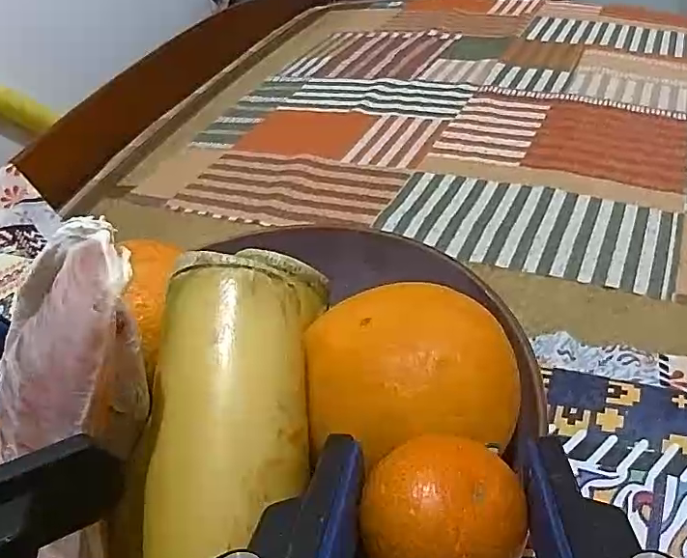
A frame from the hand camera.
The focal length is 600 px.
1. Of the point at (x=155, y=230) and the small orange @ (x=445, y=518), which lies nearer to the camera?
The small orange @ (x=445, y=518).
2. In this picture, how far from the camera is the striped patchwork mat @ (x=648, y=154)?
58.7 centimetres.
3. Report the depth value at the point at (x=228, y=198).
69.0 centimetres.
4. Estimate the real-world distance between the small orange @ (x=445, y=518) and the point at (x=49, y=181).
79.5 centimetres.
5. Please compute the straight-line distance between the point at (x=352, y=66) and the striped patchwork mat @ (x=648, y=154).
50.4 centimetres.
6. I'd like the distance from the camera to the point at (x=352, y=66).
91.8 centimetres.
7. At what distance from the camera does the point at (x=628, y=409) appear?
17.3 centimetres.
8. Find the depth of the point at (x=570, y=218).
53.4 centimetres.
